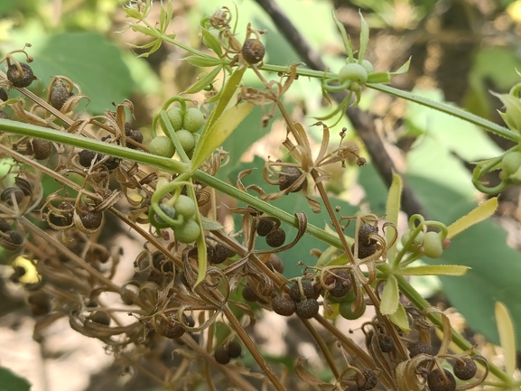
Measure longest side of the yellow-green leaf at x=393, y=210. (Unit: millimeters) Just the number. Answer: 13
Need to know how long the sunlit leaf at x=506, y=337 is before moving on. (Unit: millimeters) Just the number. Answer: 13
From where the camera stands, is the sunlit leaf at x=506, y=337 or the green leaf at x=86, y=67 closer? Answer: sunlit leaf
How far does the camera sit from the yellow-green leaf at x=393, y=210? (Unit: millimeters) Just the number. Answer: 118
